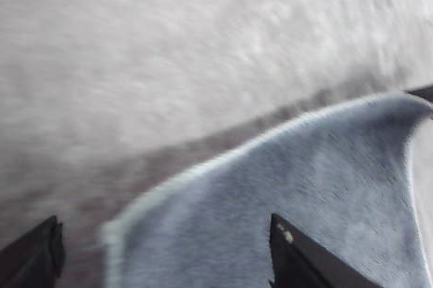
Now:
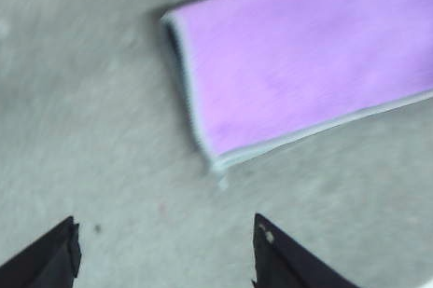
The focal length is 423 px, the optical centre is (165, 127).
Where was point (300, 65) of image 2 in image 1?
out of view
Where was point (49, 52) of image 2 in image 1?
out of view
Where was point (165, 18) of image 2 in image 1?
out of view
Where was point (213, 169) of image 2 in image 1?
out of view
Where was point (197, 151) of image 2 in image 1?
out of view
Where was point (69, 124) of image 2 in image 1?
out of view
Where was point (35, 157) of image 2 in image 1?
out of view
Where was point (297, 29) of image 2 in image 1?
out of view
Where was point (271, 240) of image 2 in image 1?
on the gripper
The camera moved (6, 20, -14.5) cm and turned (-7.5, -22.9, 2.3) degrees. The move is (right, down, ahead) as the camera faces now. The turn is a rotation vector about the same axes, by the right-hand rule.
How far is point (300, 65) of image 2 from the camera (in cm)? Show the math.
In image 1: out of view, so can't triangulate
Depth ≈ 30.5 cm
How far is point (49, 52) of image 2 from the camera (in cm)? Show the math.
In image 1: out of view, so can't triangulate
Depth ≈ 26.9 cm
